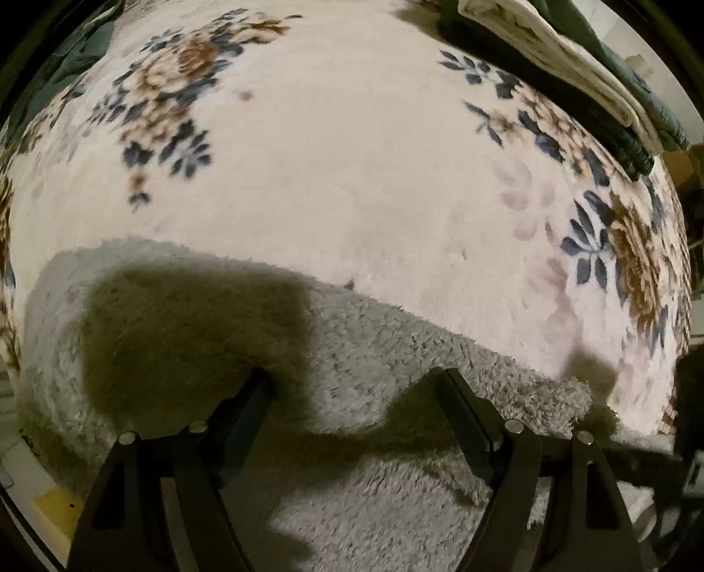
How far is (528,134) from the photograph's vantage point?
17.5 centimetres

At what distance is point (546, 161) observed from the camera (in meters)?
0.17

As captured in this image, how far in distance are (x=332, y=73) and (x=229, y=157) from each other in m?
0.11

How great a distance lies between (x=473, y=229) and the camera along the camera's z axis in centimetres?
16.4

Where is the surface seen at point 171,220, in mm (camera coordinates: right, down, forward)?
(-123, -52, 147)

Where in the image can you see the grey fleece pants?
[374,352]

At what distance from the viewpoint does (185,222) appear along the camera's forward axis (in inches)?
5.81

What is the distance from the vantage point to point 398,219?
160 mm

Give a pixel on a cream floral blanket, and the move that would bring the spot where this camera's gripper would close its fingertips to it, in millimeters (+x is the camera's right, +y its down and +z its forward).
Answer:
[352, 153], offset (-1, -130, 30)

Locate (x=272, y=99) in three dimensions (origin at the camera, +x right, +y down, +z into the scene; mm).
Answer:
(-62, -149, 156)

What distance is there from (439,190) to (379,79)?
110 millimetres

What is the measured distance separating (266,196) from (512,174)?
183mm

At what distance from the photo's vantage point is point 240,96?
0.501 ft

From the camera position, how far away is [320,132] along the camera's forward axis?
0.523 feet

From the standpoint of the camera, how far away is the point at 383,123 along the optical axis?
0.539 ft

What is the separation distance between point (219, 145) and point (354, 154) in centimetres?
9.6
